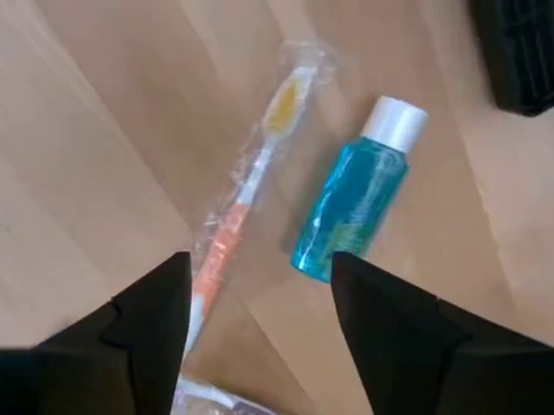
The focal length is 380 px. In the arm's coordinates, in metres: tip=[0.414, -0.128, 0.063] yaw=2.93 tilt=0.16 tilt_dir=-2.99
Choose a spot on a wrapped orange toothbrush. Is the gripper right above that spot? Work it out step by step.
Wrapped orange toothbrush: pixel (239, 225)
Going straight down, the gripper lands at: (231, 197)
Gap right in the image ≈ 0.004 m
Gap up in the image ≈ -0.014 m
Image right, in the arm's axes = (cos(yaw), sin(yaw)) = (cos(2.93), sin(2.93)) = (-0.978, 0.210)
Image up, in the arm's axes = (-sin(yaw), cos(yaw)) = (-0.210, -0.978)
Move = gap right × image right + gap up × image up = 0.004 × (-0.978, 0.210) + (-0.014) × (-0.210, -0.978) = (-0.001, 0.015) m
New position = tip + move = (0.414, -0.128) + (-0.001, 0.015) = (0.413, -0.113) m
Length of the move = √((-0.001)² + 0.015²) = 0.015 m
Lined up (within 0.02 m)? 0.015 < 0.02, so yes
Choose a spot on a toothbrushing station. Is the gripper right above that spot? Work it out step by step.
Toothbrushing station: pixel (541, 52)
Going straight down, the gripper lands at: (231, 197)
Gap right in the image ≈ 0.143 m
Gap up in the image ≈ 0.066 m
Image right, in the arm's axes = (cos(yaw), sin(yaw)) = (cos(2.93), sin(2.93)) = (-0.978, 0.210)
Image up, in the arm's axes = (-sin(yaw), cos(yaw)) = (-0.210, -0.978)
Move = gap right × image right + gap up × image up = 0.143 × (-0.978, 0.210) + 0.066 × (-0.210, -0.978) = (-0.154, -0.035) m
New position = tip + move = (0.414, -0.128) + (-0.154, -0.035) = (0.260, -0.163) m
Length of the move = √((-0.154)² + (-0.035)²) = 0.158 m
Lined up (within 0.02 m)? 0.158 ≥ 0.02, so no
